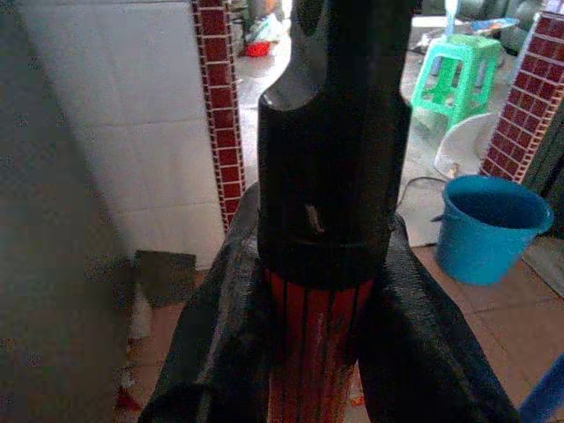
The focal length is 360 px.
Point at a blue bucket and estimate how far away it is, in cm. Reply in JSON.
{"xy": [471, 235], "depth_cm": 86.4}
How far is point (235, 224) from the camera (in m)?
0.078
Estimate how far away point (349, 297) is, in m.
0.062
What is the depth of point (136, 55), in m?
0.660
